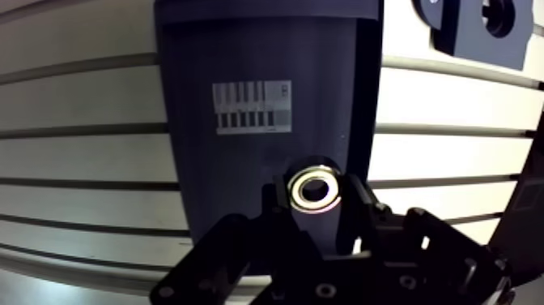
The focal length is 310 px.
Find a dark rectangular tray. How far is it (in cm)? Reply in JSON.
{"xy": [242, 57], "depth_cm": 18.5}
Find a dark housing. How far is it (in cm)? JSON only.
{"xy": [478, 30], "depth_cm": 15.5}
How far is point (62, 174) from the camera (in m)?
0.230
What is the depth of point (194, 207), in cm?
22.9
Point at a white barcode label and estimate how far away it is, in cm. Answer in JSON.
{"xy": [252, 106], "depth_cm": 20.0}
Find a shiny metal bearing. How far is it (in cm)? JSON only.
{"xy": [316, 188], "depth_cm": 18.2}
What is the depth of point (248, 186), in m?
0.230
